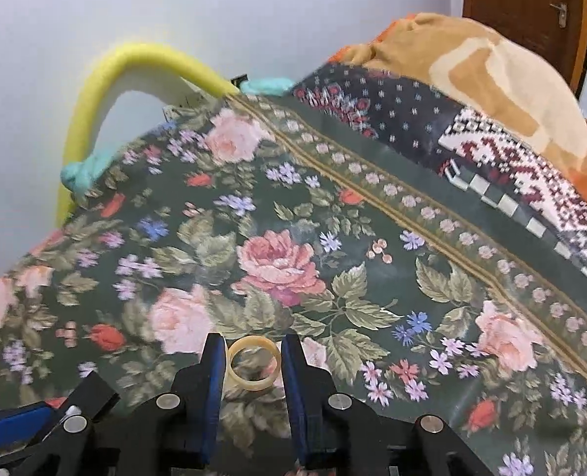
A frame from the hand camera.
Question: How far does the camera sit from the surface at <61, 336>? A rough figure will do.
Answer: 5 inches.

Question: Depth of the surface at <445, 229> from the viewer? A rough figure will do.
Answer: 8 inches.

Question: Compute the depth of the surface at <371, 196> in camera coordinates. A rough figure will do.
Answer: 9 inches.

